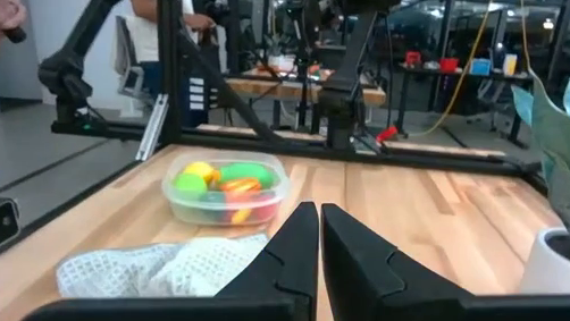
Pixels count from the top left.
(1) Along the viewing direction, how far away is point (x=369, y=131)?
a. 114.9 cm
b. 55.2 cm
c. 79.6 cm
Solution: c
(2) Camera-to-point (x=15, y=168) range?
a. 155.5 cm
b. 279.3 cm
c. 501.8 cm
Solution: b
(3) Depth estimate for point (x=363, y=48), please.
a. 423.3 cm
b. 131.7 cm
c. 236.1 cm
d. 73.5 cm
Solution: d
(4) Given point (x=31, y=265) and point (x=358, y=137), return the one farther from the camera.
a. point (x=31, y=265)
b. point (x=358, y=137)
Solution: b
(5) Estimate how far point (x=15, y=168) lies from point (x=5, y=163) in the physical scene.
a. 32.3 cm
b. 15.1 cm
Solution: b
